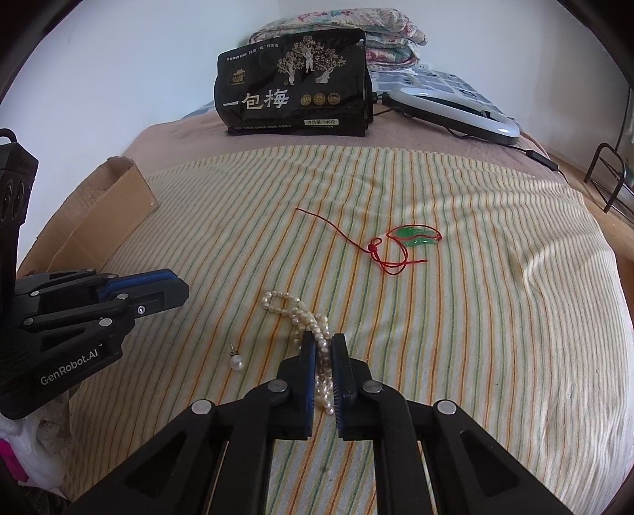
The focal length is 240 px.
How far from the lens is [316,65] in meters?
0.23

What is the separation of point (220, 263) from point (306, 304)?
0.08 metres

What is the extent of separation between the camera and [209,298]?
0.508ft

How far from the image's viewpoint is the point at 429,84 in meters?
0.58

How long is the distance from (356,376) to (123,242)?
27.4 centimetres

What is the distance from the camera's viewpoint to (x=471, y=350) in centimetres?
11.7

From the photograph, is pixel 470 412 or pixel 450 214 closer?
pixel 470 412

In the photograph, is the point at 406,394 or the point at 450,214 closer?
the point at 406,394

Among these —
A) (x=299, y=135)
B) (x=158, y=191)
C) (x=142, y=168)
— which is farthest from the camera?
(x=142, y=168)

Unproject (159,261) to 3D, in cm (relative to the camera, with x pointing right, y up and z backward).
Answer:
(-13.9, 1.2, -18.1)

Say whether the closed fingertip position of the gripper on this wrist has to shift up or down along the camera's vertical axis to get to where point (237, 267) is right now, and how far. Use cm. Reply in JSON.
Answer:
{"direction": "up", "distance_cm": 4.2}

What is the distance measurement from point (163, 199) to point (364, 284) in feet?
0.84

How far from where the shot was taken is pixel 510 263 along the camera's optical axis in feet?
0.47

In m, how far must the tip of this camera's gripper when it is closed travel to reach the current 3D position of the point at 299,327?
0.02

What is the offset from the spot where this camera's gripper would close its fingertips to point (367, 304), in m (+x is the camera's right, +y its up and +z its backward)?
(0.028, 0.019, -0.012)

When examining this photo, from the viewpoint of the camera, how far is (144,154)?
0.38 m

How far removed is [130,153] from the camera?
412 millimetres

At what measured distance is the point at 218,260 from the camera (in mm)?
173

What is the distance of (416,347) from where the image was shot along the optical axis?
0.406 ft

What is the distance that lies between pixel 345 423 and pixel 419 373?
70 mm

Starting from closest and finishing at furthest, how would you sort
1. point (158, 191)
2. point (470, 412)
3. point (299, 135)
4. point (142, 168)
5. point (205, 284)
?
1. point (470, 412)
2. point (205, 284)
3. point (158, 191)
4. point (299, 135)
5. point (142, 168)

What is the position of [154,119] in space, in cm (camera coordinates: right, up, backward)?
(-49.9, 47.4, -49.9)

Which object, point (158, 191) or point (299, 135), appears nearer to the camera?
point (158, 191)

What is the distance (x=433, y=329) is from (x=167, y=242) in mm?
225

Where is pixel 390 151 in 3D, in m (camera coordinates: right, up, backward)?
(0.079, 0.137, -0.238)

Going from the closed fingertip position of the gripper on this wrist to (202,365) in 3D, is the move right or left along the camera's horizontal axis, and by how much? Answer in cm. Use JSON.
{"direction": "left", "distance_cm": 7.1}

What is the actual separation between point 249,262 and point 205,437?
0.429 ft
